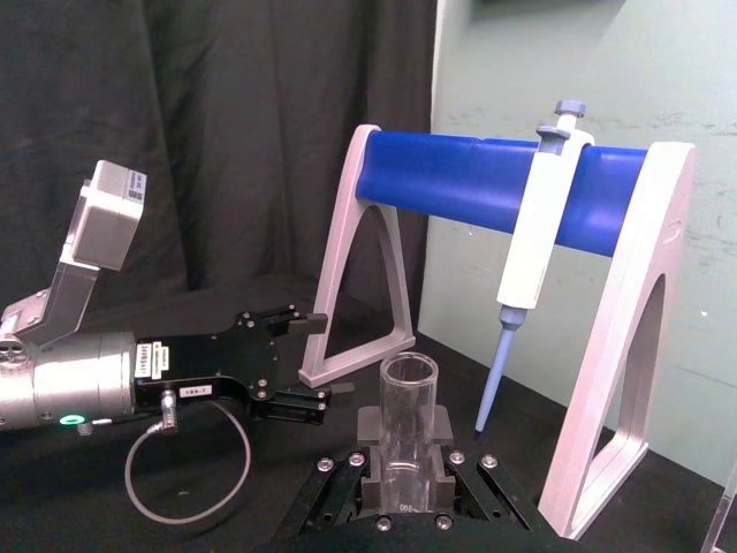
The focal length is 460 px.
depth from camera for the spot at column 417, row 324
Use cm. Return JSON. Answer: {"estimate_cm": 112.0}
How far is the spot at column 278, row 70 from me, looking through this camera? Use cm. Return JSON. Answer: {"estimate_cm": 73.2}
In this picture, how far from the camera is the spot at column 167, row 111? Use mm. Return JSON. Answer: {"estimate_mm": 664}
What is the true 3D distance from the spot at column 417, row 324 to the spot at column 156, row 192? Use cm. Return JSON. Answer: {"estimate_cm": 66.8}
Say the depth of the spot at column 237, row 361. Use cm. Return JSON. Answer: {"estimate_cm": 33.9}
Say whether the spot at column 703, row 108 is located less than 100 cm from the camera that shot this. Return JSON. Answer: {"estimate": true}
